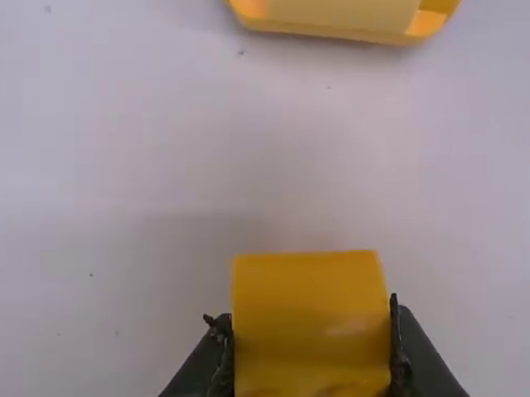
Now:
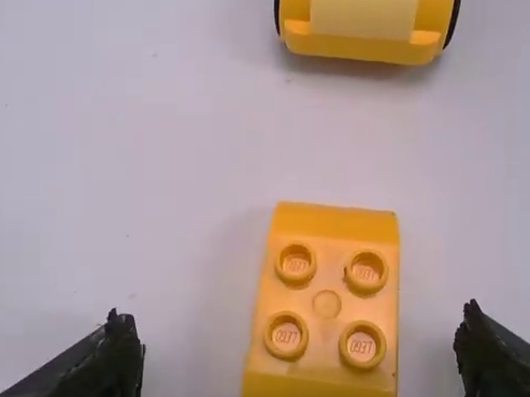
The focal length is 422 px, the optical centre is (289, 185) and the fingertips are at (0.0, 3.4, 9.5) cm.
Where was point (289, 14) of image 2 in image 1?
out of view
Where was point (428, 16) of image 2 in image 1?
out of view
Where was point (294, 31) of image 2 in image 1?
[241, 12]
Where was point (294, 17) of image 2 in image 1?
out of view
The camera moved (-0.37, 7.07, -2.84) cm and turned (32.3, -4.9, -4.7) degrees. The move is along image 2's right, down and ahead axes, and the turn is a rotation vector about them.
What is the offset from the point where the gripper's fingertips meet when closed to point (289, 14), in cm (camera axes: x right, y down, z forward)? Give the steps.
Same point in image 1: out of view, so can't triangulate
Depth by eye ≈ 13.6 cm
Right of the camera = (x − centre x) × depth / focal length = (289 − 289) × 13.6 / 422 = 0.0 cm
Down from the camera = (y − centre y) × depth / focal length = (14 − 185) × 13.6 / 422 = -5.5 cm
From the fingertips = (right, down, depth) − fingertips = (0.0, -5.5, 13.6) − (0.0, 3.4, 9.5) = (0.0, -8.9, 4.1) cm
Between the fingers? no
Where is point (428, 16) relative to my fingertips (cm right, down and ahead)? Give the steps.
Same point in image 1: out of view, so can't triangulate
Depth by eye ≈ 12.8 cm
Right of the camera = (x − centre x) × depth / focal length = (428 − 289) × 12.8 / 422 = 4.2 cm
Down from the camera = (y − centre y) × depth / focal length = (16 − 185) × 12.8 / 422 = -5.1 cm
From the fingertips = (right, down, depth) − fingertips = (4.2, -5.1, 12.8) − (0.0, 3.4, 9.5) = (4.2, -8.5, 3.3) cm
Between the fingers? no
